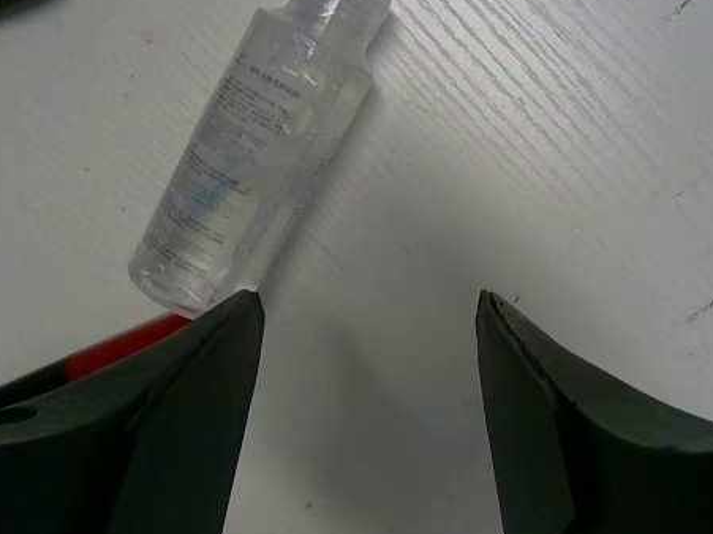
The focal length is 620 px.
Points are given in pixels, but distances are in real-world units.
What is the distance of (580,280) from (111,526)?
0.580ft

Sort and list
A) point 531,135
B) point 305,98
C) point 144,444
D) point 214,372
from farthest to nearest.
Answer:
point 531,135
point 305,98
point 214,372
point 144,444

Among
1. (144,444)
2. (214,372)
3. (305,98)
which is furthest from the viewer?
(305,98)

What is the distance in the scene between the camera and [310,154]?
7.40 inches

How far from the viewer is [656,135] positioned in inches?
7.88

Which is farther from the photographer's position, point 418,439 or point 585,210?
point 418,439

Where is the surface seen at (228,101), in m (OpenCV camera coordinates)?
(-0.037, -0.049, 0.182)

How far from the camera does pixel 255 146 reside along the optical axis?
181mm

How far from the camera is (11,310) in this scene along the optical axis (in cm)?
24.9

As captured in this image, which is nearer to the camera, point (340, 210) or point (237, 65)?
point (237, 65)

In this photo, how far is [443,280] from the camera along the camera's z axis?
221 millimetres

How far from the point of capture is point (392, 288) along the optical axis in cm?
22.4

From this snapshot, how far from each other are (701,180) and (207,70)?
17.5cm

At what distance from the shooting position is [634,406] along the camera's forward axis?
8.1cm

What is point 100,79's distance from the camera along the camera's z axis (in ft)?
0.73

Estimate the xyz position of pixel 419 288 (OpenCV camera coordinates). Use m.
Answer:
(0.023, 0.008, 0.223)

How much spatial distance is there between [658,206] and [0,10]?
0.24 metres

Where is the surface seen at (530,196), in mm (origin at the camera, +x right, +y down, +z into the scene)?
(60, -24, 210)

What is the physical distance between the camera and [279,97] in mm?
177

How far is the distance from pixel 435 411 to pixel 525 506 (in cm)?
13.4

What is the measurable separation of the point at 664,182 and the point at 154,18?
186 millimetres

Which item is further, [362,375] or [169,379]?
[362,375]

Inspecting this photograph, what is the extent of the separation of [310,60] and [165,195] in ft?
0.20
